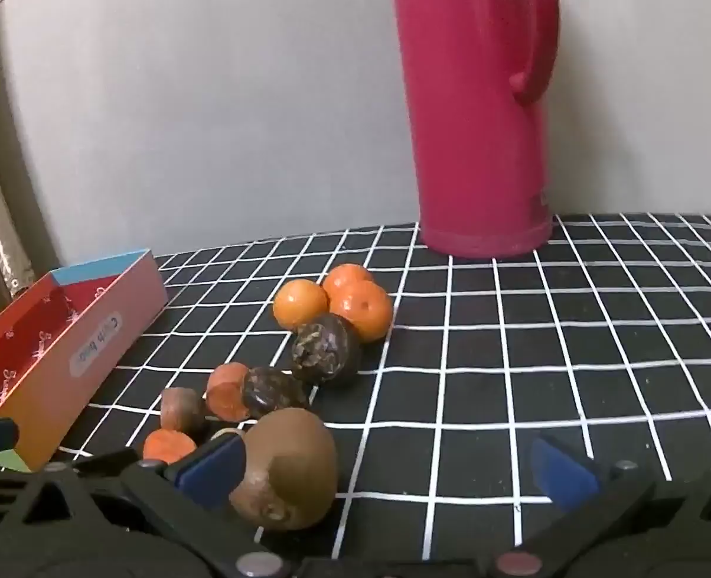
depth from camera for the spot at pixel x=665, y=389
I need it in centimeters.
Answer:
approx. 20.3 centimeters
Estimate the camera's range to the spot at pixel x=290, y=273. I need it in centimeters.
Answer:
approx. 42.5 centimeters
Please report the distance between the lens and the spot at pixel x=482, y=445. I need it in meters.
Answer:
approx. 0.202 meters
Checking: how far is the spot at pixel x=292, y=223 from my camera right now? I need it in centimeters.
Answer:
approx. 55.2 centimeters
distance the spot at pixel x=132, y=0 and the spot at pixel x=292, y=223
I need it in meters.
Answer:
approx. 0.401 meters
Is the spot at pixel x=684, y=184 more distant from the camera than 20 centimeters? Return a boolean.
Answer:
true
